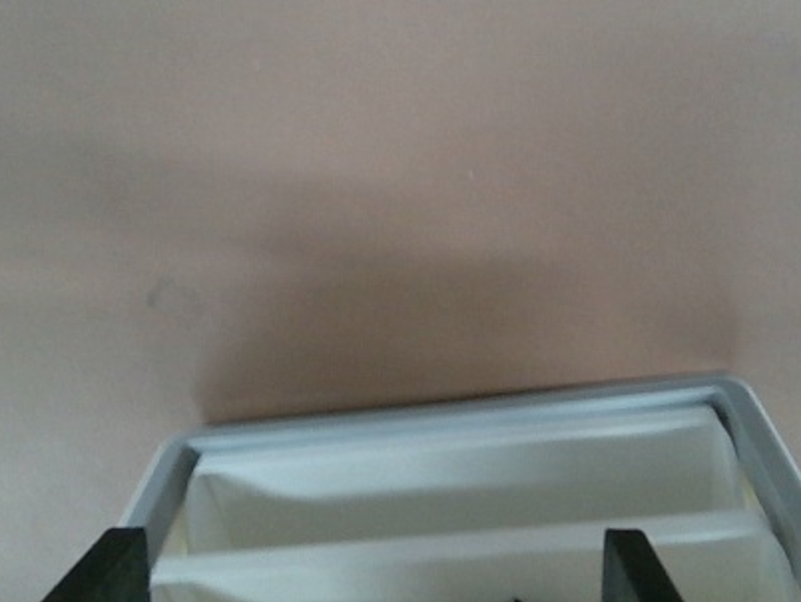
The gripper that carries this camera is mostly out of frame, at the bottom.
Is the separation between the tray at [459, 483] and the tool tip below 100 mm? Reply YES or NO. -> NO.
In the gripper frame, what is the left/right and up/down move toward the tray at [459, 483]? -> Right: 27 mm, down: 54 mm.
